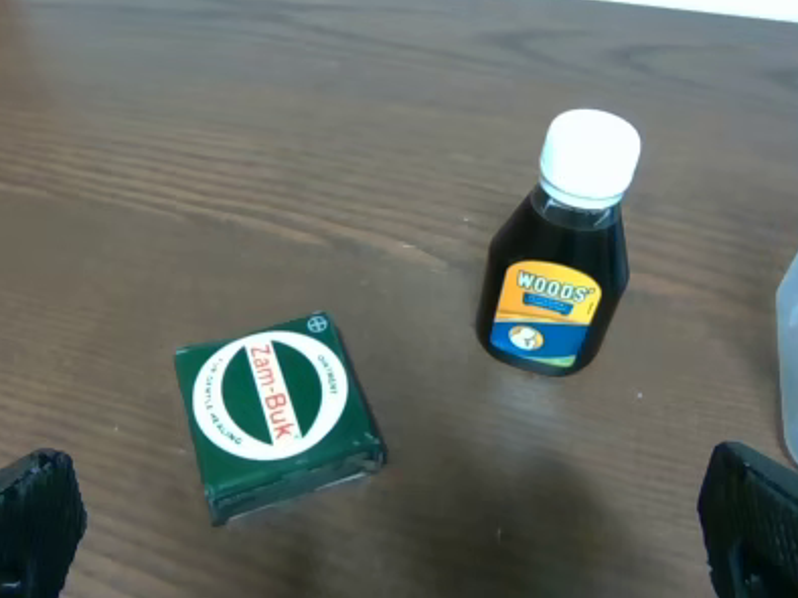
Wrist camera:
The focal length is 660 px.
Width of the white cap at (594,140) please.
2.9 cm
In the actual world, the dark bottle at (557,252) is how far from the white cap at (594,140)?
4.3 cm
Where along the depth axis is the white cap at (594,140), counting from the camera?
21.5 cm
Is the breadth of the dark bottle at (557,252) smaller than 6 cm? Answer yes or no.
yes
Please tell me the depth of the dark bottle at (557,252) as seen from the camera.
23.6 cm
